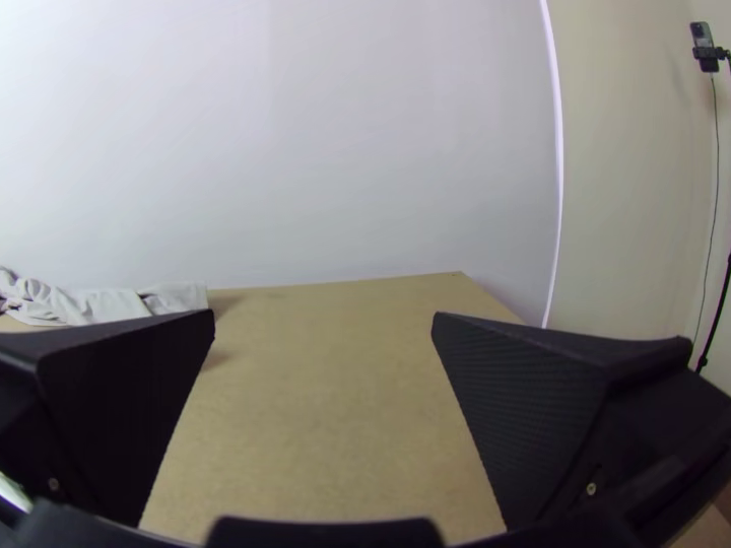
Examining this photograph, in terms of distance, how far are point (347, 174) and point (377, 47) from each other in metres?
0.23

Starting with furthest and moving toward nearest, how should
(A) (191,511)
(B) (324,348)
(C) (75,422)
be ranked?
(B) (324,348) → (A) (191,511) → (C) (75,422)

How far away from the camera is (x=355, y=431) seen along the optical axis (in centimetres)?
25.8

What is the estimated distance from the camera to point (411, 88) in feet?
1.76

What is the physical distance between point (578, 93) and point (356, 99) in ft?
1.71

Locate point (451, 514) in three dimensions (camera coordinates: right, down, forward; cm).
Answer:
(5.8, 15.3, 17.8)

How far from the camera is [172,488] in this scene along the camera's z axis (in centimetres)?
18.3

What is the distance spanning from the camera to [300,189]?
55.3 cm

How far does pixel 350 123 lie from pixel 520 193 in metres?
0.36

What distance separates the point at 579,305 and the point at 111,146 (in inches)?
42.69

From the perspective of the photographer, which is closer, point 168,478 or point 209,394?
point 168,478

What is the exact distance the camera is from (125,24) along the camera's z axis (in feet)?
1.25

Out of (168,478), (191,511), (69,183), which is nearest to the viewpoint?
(191,511)

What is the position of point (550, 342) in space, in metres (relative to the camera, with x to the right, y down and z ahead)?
(0.038, 0.015, 0.063)

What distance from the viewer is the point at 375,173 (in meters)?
0.57

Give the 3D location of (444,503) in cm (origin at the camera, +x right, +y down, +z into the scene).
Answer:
(5.5, 15.0, 18.7)

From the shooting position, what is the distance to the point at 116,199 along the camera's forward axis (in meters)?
0.49

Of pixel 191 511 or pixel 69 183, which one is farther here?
pixel 69 183

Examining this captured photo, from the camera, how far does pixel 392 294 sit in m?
0.52

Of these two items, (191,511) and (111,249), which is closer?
(191,511)

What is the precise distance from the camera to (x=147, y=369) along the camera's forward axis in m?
0.07

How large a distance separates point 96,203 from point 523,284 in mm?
866

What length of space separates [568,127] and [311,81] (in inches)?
21.66
